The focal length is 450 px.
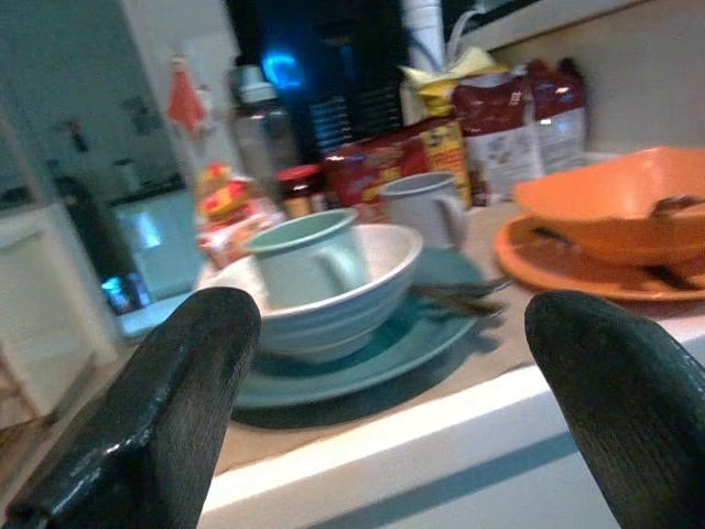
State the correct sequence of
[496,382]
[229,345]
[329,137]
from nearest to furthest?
1. [229,345]
2. [496,382]
3. [329,137]

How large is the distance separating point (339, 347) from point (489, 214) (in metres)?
0.359

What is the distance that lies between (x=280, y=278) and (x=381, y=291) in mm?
67

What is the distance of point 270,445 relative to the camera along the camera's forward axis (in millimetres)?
256

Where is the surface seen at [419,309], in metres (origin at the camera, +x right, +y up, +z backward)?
(0.046, -0.033, -0.333)

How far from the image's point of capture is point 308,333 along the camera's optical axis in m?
0.269

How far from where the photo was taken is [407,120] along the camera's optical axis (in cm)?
76.1

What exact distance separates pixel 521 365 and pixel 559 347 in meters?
0.201

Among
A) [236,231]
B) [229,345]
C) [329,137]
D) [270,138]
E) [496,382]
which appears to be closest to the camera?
[229,345]

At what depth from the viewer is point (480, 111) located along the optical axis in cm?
57.3

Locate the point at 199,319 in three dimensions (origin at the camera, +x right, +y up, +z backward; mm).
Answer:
(-28, -9, -78)

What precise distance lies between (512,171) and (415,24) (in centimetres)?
34.0

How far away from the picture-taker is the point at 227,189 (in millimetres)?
536

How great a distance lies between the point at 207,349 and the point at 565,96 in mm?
626

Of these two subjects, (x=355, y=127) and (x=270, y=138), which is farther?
(x=355, y=127)

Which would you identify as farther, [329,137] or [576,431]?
[329,137]

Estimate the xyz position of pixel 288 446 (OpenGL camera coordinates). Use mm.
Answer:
(-39, -103, -252)

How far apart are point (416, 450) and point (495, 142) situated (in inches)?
17.45

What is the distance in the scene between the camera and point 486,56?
2.376ft

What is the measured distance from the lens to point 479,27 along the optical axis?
2.436 feet

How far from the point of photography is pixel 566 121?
582 millimetres

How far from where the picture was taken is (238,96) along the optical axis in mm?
617
